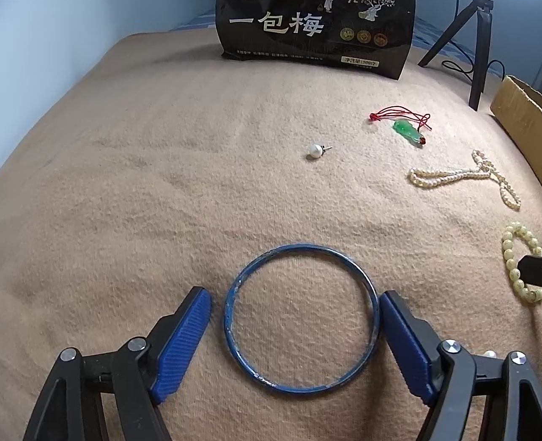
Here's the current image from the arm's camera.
quick check: pixel column 84, row 99 or pixel column 469, row 312 closer to cam? Use a full sentence.

Of pixel column 469, row 312 and pixel column 84, row 99, the one nearer the lens is pixel column 469, row 312.

Tell me the distance from the viewpoint to pixel column 299, row 161. Answer in inches. Tell me briefly.

The depth of pixel column 299, row 161 is 6.4 inches.

Is pixel column 91, row 345 or pixel column 203, row 113 the nearer one? Use a full sentence.

Comparing pixel column 91, row 345 with pixel column 203, row 113, the nearer to the camera is pixel column 91, row 345.

